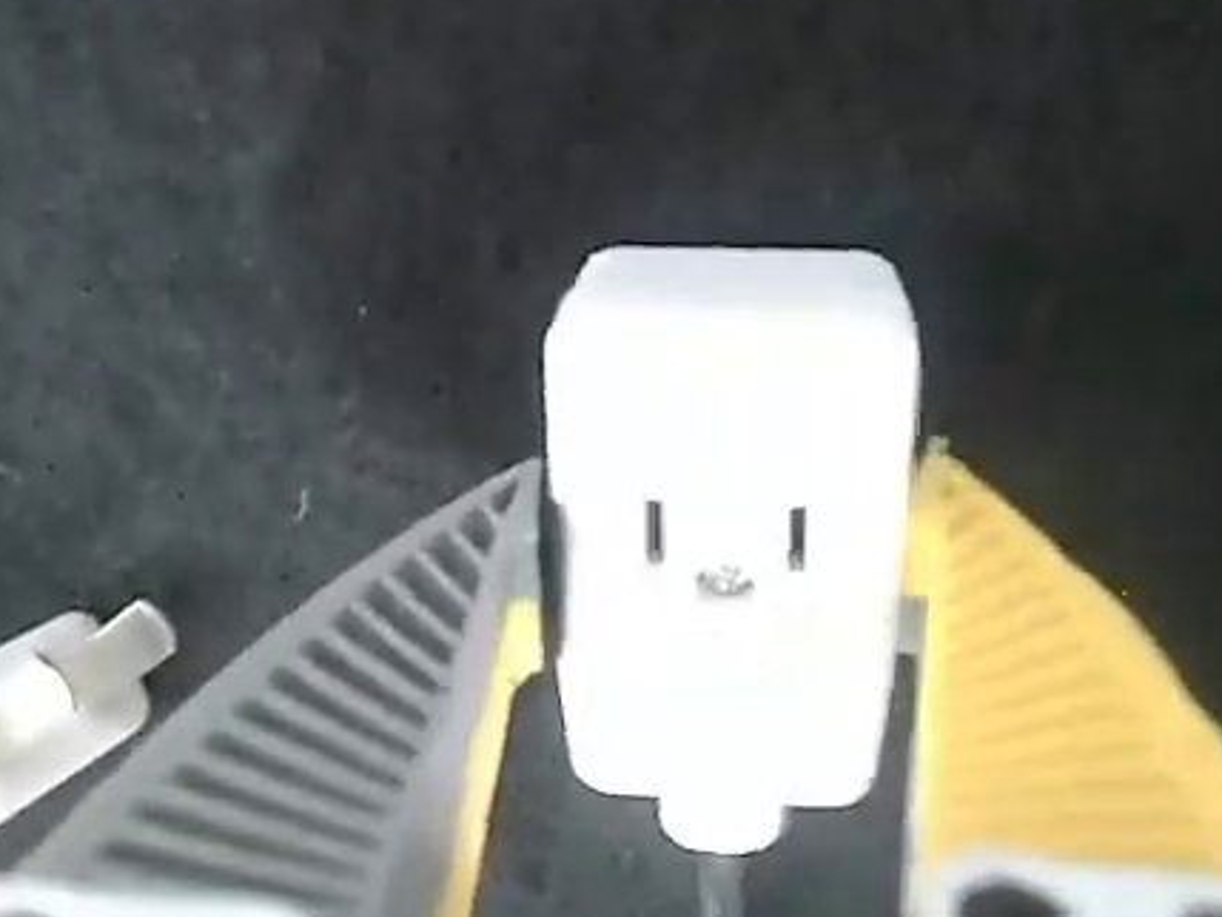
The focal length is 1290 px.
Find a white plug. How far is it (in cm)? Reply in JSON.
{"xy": [733, 391], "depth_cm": 10.4}
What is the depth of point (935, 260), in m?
0.12
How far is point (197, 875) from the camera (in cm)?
7.8
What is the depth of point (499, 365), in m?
0.13
